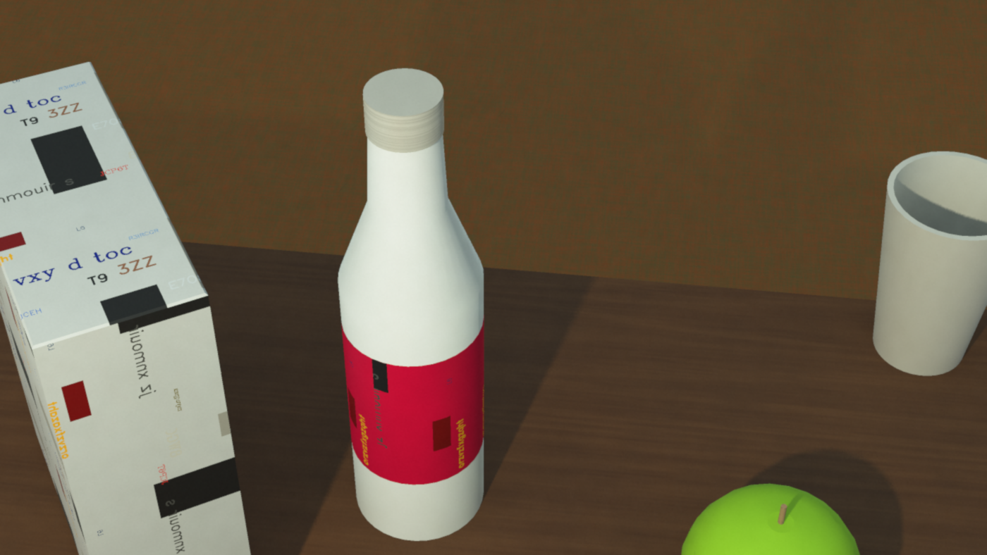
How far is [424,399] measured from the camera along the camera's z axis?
2.155 ft

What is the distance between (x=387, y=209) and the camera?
60.6 centimetres

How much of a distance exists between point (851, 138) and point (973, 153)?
0.170 m

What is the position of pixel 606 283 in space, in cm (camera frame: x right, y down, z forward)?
(6.1, 0.3, 84.8)

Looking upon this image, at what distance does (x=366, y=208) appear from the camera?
622 millimetres

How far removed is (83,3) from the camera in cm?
248.5

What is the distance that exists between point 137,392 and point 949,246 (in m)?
0.381

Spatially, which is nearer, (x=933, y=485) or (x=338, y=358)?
(x=933, y=485)

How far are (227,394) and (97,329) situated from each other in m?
0.256

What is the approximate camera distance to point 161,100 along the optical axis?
2299 mm

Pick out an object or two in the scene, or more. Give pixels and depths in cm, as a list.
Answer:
- cup (932, 262): 73.9 cm

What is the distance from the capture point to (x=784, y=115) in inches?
89.76

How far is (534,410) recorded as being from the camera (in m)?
0.780

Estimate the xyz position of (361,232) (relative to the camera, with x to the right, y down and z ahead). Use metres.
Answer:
(-0.052, -0.018, 0.624)

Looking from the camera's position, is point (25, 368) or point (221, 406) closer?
point (221, 406)

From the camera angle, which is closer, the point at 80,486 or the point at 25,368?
the point at 80,486

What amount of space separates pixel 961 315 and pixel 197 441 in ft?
1.256

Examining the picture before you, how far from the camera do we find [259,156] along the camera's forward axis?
7.234 feet
